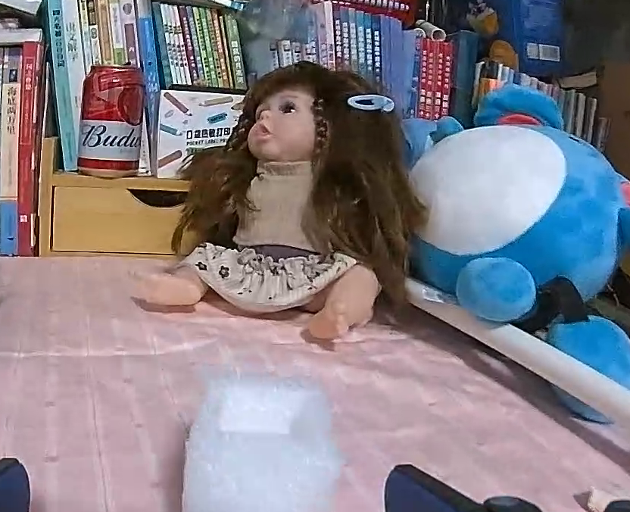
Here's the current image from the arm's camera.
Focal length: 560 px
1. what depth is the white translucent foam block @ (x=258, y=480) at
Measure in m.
about 0.134 m
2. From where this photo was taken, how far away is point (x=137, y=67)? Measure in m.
about 0.594 m
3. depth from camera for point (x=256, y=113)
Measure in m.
about 0.492 m
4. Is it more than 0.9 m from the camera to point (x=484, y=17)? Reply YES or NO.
NO
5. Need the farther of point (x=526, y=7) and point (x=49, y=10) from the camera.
point (x=526, y=7)
